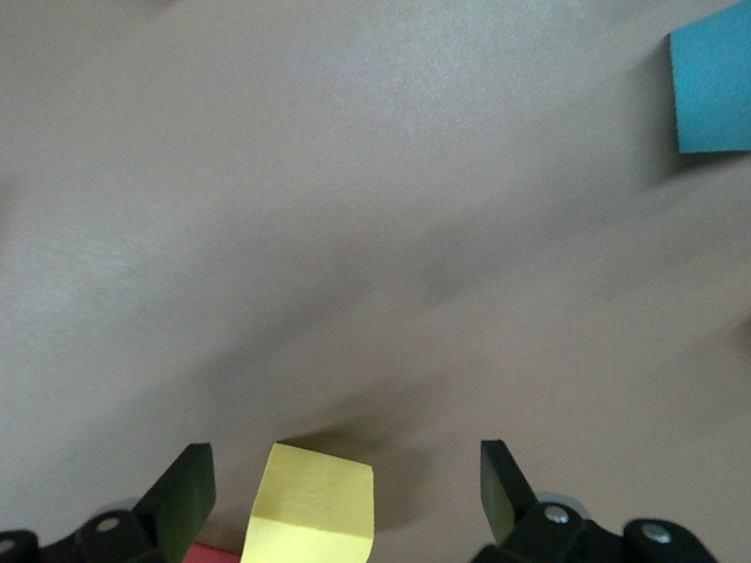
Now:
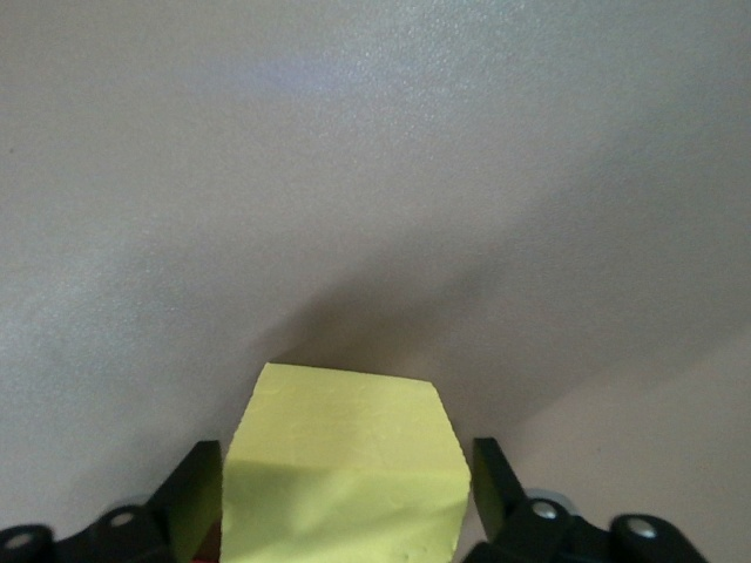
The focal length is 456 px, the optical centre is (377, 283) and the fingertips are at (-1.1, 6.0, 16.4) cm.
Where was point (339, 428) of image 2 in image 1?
[311, 499]
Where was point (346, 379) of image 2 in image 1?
[321, 460]
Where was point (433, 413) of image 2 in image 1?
[366, 493]
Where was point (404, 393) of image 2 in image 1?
[352, 475]
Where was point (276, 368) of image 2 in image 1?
[280, 448]
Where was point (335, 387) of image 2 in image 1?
[313, 467]
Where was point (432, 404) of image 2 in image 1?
[367, 485]
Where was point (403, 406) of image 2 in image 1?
[349, 486]
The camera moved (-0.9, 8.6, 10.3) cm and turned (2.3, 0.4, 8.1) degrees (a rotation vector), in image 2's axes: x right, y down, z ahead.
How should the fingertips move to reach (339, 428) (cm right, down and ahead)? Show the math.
Same point in image 1: (311, 499)
Lens distortion: small
Corrected for the turn = (311, 499) rotated by (-2.3, -0.4, -8.1) degrees = (339, 530)
Shift in y = 530 − 428 = 102 px
Pixels from centre = 530 − 283 = 247 px
Depth = (focal length × move down − pixels from centre × move ahead) ÷ shift = (456 × 8.6 − 247 × 10.3) ÷ 102 = (3921.6 − 2544.1) ÷ 102 = 1377.5 ÷ 102 = 13.5 cm
Right of the camera = (x − centre x) × depth ÷ focal length = (339 − 377) × 13.5 ÷ 456 = -1.1 cm
Down from the camera = (y − centre y) × depth ÷ focal length = (428 − 283) × 13.5 ÷ 456 = 4.3 cm
Offset = (right, down, depth) − fingertips = (-1.1, 4.3, 13.5) − (-1.1, 6.0, 16.4) = (0.0, -1.7, -2.9) cm
Would closing now pinch that exact spot? no
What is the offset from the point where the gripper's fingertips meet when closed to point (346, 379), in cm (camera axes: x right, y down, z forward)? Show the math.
Same point in image 1: (321, 460)
Lens distortion: small
Corrected for the turn = (321, 460) rotated by (-2.3, -0.4, -8.1) degrees = (344, 488)
Shift in y = 488 − 379 = 109 px
Pixels from centre = 488 − 283 = 205 px
Depth = (focal length × move down − pixels from centre × move ahead) ÷ shift = (456 × 8.6 − 205 × 10.3) ÷ 109 = (3921.6 − 2111.5) ÷ 109 = 1810.1 ÷ 109 = 16.6 cm
Right of the camera = (x − centre x) × depth ÷ focal length = (346 − 377) × 16.6 ÷ 456 = -1.1 cm
Down from the camera = (y − centre y) × depth ÷ focal length = (379 − 283) × 16.6 ÷ 456 = 3.5 cm
Offset = (right, down, depth) − fingertips = (-1.1, 3.5, 16.6) − (-1.1, 6.0, 16.4) = (0.0, -2.5, 0.2) cm
Would closing now pinch that exact spot? no
